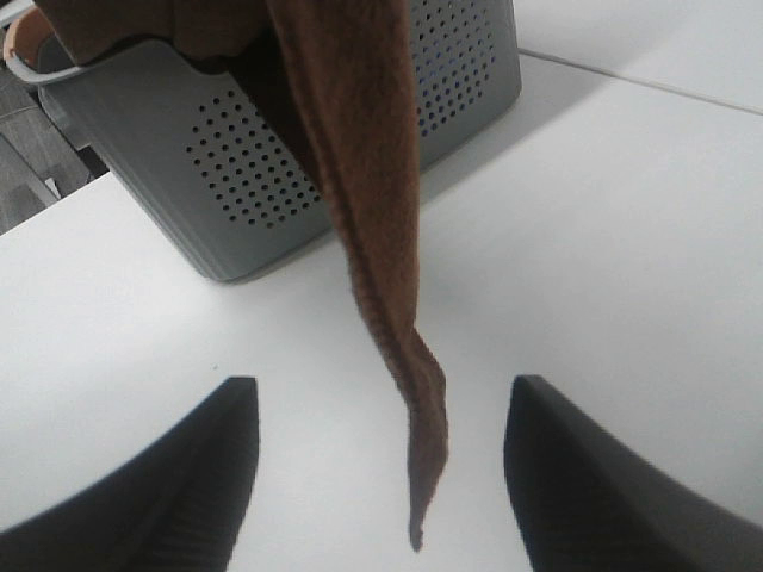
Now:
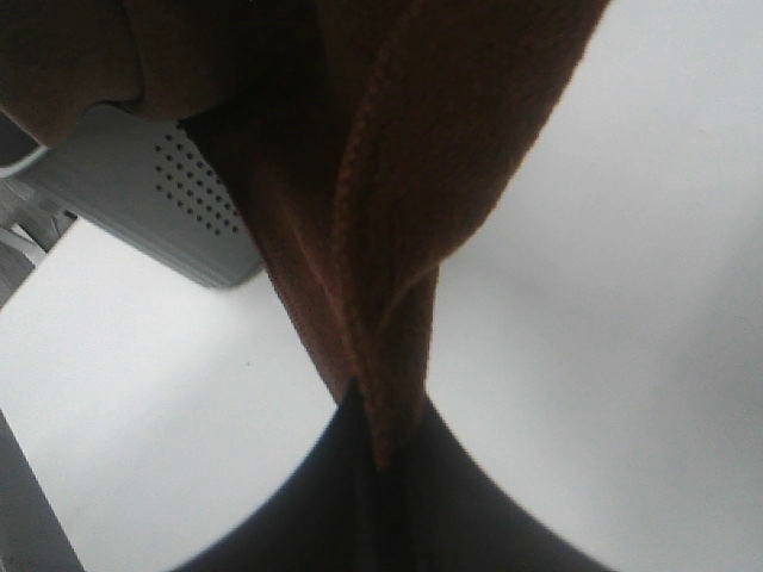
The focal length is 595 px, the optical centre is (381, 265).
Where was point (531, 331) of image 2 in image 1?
hidden
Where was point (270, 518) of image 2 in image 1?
on the gripper
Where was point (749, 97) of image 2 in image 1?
out of view
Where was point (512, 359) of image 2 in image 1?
hidden
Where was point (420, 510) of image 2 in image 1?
on the gripper
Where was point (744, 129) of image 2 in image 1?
out of view
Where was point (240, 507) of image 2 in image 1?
hidden
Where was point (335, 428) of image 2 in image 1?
on the gripper
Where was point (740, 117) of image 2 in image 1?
out of view
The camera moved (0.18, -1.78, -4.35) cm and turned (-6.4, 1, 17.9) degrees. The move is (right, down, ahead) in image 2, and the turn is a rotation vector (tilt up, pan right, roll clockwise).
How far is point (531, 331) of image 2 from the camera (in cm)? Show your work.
In image 1: hidden, so can't triangulate
Depth ≈ 32.8 cm
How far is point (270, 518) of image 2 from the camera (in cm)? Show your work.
In image 1: it moves with the camera, so can't triangulate
Depth ≈ 7.0 cm
